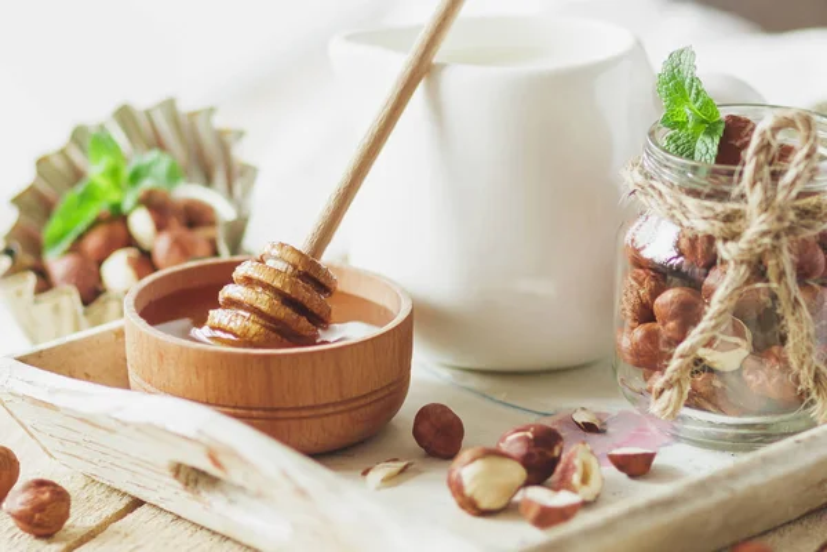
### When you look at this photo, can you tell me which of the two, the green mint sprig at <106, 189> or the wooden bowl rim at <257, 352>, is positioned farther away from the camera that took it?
the green mint sprig

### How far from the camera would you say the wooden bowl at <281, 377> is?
approximately 19.8 inches

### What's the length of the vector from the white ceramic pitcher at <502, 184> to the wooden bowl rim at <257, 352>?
approximately 4.1 inches

